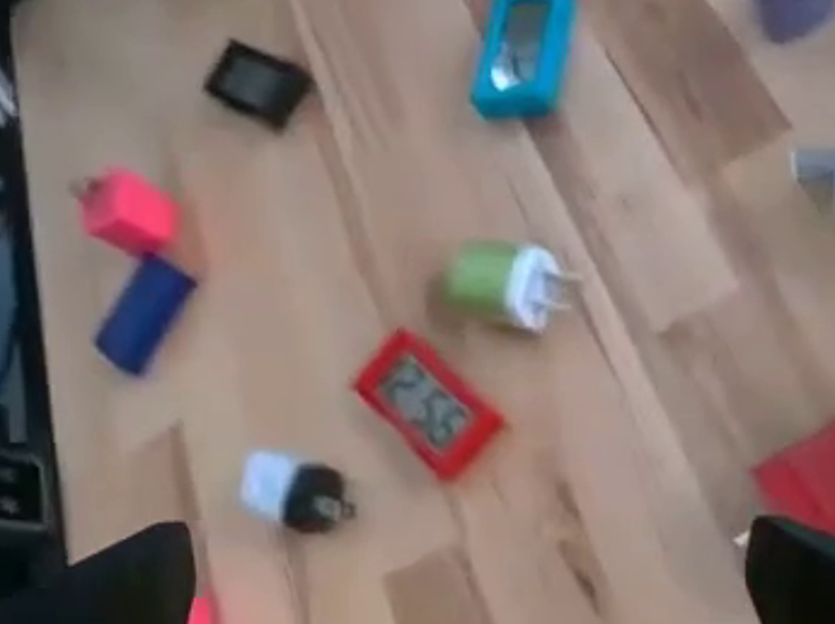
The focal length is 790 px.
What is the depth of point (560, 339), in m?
0.320
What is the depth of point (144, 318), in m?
0.425
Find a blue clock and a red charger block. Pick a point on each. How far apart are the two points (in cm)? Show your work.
Blue clock: pixel (523, 61), depth ~ 35.0 cm
Red charger block: pixel (124, 206), depth ~ 42.5 cm
Difference in the image plane ~ 21.2 cm
Depth difference = 42.5 - 35.0 = 7.5 cm
Distance = sqrt(difference in the image plane**2 + depth difference**2) = sqrt(21.2**2 + 7.5**2) = 22.5 cm
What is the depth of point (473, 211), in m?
0.356
